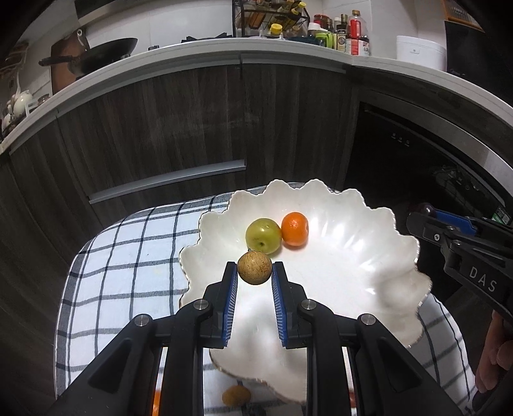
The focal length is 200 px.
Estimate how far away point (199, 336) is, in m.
0.063
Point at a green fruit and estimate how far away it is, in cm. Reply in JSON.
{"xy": [262, 233], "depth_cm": 24.3}
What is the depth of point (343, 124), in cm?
60.7
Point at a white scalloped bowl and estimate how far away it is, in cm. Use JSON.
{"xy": [357, 266], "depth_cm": 24.2}
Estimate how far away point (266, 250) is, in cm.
25.0
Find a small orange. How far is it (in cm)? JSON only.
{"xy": [294, 223], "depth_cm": 25.5}
